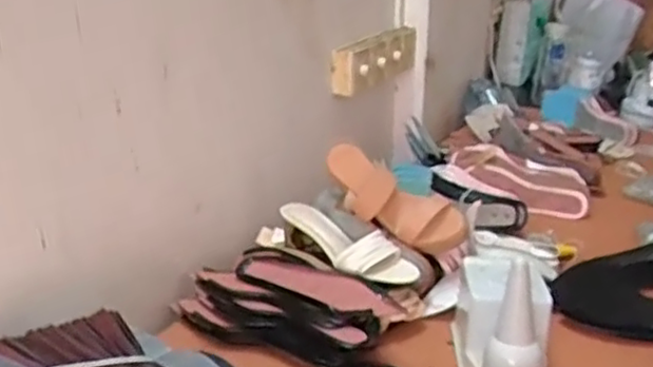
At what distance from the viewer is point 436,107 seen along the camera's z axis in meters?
1.77

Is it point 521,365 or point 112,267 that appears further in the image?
point 112,267

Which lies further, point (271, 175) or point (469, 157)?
point (469, 157)

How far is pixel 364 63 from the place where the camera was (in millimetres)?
1403

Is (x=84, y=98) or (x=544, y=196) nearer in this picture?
(x=84, y=98)

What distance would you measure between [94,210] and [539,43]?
1.84m

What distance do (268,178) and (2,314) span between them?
1.786ft

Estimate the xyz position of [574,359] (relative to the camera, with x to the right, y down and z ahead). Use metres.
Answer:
(0.338, 0.239, 0.981)

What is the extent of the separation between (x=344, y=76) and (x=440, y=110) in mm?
506

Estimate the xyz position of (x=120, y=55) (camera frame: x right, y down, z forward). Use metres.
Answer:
(-0.239, -0.149, 0.856)

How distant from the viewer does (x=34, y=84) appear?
75.3 centimetres

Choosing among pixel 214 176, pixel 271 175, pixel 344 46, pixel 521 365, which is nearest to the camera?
pixel 521 365

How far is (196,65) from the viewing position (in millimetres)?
1004

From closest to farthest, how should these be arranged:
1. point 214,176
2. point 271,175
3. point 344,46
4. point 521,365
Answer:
1. point 521,365
2. point 214,176
3. point 271,175
4. point 344,46

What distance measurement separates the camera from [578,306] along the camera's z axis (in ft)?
3.54

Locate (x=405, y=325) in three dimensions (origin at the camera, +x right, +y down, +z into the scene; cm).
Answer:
(10.7, 19.2, 98.3)

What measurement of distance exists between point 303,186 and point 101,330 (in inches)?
25.72

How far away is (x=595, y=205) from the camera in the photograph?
1.51m

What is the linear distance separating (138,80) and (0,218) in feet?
0.79

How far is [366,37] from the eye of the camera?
1.48m

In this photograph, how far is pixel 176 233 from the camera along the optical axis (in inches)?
39.93

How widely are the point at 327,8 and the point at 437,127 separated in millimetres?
616

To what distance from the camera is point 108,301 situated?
888 mm
